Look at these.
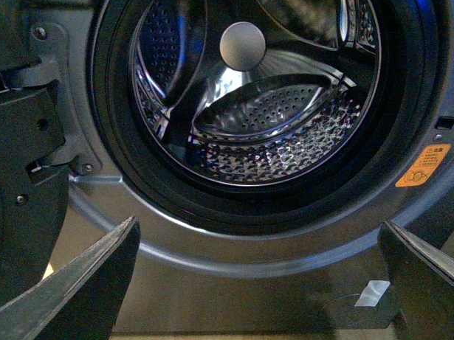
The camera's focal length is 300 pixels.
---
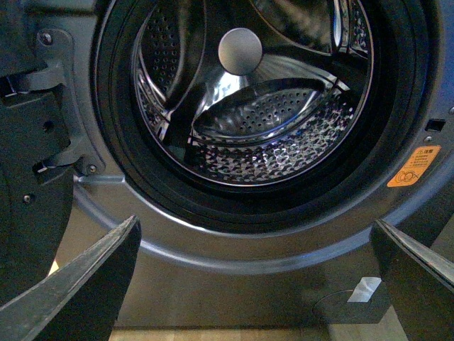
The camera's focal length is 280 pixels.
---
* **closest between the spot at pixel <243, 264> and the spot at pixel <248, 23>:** The spot at pixel <243, 264>
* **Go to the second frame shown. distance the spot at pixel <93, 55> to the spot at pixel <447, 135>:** 0.414 metres
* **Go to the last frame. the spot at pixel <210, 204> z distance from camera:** 0.437 metres
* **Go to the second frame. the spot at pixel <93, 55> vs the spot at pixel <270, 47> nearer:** The spot at pixel <93, 55>
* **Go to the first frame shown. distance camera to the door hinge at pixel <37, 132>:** 0.279 metres
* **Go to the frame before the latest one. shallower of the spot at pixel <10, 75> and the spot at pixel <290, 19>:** The spot at pixel <10, 75>
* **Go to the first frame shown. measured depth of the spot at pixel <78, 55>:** 0.287 metres
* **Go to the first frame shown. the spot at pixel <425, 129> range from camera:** 0.340 metres
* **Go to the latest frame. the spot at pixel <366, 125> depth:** 0.383 metres
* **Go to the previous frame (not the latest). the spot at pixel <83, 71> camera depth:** 0.295 metres
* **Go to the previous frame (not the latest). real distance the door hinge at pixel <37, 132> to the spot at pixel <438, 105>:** 0.418 metres
